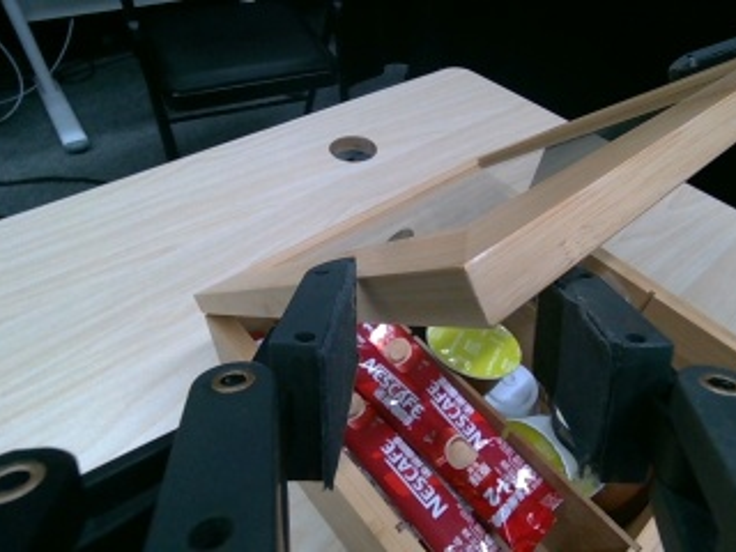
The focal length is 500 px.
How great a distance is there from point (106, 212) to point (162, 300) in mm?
123

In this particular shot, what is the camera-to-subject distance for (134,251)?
41.6 cm

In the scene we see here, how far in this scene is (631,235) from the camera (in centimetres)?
44.2

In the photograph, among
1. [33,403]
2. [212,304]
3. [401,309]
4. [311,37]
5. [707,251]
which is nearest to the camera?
[401,309]

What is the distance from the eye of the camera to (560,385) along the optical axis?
8.8 cm

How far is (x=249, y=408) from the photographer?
0.065 metres

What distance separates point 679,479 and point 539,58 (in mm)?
1397

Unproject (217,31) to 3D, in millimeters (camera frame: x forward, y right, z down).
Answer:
(1244, -364, -598)

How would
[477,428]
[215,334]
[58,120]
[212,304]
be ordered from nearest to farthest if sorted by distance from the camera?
[477,428], [212,304], [215,334], [58,120]

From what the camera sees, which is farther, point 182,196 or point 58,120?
point 58,120

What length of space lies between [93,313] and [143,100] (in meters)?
1.742

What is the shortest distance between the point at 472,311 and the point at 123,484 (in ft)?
0.189

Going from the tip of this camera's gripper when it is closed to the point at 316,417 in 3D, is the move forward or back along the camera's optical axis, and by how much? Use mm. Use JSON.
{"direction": "back", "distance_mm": 38}

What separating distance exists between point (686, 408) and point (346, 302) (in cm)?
5.5

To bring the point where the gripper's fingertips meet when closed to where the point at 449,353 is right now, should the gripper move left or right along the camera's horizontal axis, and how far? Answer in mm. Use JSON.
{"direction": "right", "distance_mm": 25}

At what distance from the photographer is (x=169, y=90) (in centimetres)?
108.4

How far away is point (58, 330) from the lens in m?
0.362

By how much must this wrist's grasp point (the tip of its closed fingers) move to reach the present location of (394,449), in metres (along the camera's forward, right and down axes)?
(0.115, -0.006, 0.072)

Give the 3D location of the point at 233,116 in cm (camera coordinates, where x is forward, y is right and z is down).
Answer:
(181.3, -47.3, -56.8)

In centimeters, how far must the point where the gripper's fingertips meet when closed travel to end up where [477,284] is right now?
2.9

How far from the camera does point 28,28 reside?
1.654m

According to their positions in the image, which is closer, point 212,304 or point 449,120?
point 212,304

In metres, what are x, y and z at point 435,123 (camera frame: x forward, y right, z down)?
(0.571, 0.079, -0.176)

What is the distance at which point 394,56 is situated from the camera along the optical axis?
1.813 metres

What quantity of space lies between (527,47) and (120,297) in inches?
49.20

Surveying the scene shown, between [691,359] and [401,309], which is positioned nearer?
[401,309]

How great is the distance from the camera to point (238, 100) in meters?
1.141
